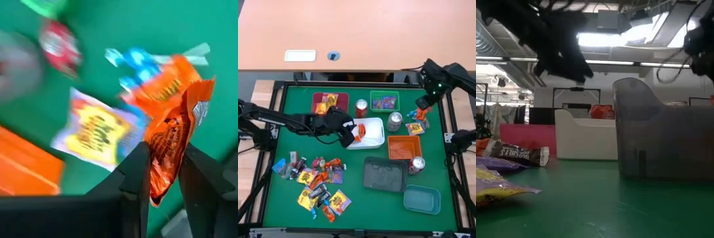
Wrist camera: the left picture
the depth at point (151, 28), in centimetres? 21.5
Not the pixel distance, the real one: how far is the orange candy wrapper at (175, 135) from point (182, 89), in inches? 5.3
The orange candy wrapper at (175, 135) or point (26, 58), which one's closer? orange candy wrapper at (175, 135)
